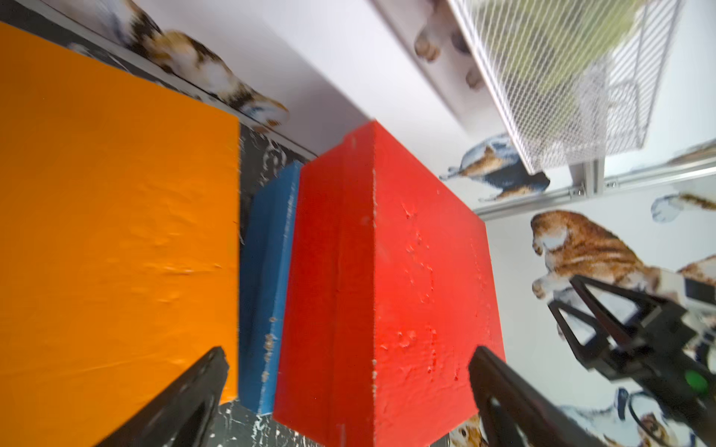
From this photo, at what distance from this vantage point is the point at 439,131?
483mm

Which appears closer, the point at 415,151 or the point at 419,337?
the point at 419,337

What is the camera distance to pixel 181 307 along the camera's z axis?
7.71 inches

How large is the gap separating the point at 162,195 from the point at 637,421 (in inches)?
35.42

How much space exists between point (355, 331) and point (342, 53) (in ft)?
1.087

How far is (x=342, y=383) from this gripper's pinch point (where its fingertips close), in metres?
0.104

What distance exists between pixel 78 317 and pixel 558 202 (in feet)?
2.956

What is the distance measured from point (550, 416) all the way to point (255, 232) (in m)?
0.336

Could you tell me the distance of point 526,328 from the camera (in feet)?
2.195

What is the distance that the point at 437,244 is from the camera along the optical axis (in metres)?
0.283

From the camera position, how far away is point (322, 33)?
0.321 metres

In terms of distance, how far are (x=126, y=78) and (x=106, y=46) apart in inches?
6.48

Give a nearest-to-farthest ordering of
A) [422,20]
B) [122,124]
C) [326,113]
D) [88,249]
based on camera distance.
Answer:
[88,249]
[122,124]
[422,20]
[326,113]

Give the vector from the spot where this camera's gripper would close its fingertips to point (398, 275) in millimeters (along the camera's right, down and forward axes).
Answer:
(40, -5, 115)

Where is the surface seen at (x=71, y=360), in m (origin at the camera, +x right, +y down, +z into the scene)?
(-0.168, 0.080, 0.151)

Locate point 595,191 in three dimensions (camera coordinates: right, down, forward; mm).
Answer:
(590, -61, 601)

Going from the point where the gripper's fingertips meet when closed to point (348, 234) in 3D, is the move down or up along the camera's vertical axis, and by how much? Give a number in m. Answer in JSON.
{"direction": "up", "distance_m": 0.037}

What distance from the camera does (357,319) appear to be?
7.36 inches

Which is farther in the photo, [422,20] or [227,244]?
[422,20]

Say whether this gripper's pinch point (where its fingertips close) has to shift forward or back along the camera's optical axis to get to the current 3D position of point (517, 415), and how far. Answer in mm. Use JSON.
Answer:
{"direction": "back", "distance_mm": 25}

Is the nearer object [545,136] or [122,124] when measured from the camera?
[122,124]

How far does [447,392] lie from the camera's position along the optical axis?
230 millimetres

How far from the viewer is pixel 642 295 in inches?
10.65

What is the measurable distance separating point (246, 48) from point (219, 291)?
0.996 feet

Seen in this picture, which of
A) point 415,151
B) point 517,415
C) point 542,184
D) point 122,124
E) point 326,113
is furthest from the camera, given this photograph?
point 542,184

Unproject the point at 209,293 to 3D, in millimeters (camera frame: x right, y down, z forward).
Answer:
(-120, 60, 212)

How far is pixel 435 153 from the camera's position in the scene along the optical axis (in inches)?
21.57
